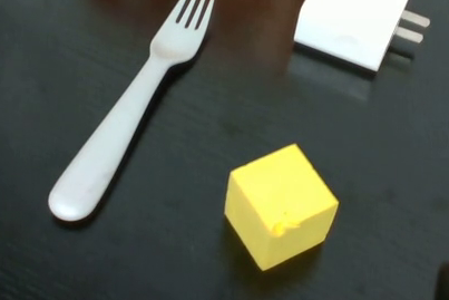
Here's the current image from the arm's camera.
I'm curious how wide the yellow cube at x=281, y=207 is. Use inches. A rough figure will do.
About 2 inches across.
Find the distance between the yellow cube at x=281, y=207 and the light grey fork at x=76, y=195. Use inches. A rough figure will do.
That's roughly 4 inches.
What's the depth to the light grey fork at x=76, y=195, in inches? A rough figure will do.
It's about 12 inches away.
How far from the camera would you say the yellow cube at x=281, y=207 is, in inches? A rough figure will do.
11 inches or so.
